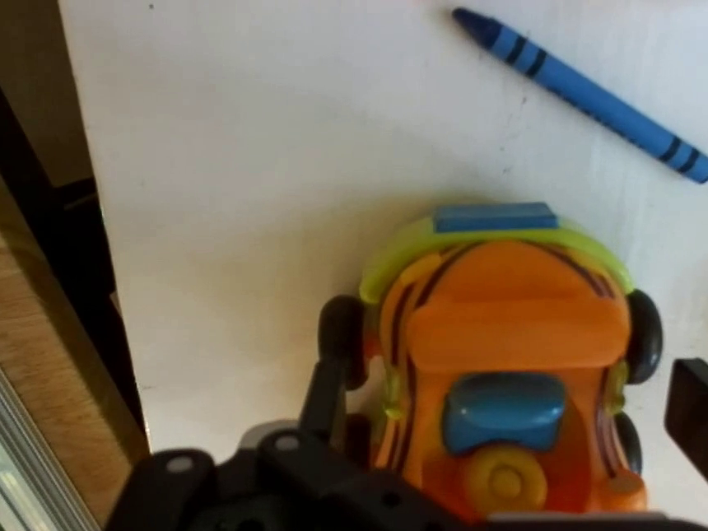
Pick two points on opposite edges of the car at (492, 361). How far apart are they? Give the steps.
Physical size: about 6.0 cm
Opposite edges: (383, 367), (627, 354)
Size in pixels = sqrt((627 - 383)^2 + (367 - 354)^2) = 244 px
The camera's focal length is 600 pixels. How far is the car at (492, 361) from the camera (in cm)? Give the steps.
Distance = focal length * physical size / size in pixels = 600 * 6.0 / 244 = 14.8 cm
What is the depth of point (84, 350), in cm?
42.6
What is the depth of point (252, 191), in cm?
17.7
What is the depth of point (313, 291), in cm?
18.9
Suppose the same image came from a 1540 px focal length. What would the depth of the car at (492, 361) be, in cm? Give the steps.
Distance = focal length * physical size / size in pixels = 1540 * 6.0 / 244 = 37.9 cm
